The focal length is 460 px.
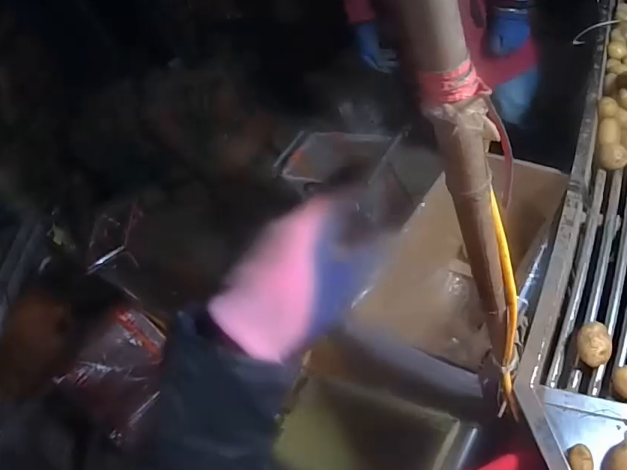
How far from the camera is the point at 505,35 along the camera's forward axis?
42.75 inches

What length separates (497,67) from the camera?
3.887ft

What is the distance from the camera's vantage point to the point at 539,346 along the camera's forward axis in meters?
0.57

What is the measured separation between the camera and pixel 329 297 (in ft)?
0.97

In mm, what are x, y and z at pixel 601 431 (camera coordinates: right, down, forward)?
(387, 279, 507)

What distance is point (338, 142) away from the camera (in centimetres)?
121.2

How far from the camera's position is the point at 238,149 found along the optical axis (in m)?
2.40

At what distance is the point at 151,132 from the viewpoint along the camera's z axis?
8.461 feet

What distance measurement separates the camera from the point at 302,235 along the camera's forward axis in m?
0.31

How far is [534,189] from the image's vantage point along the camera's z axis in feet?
2.71
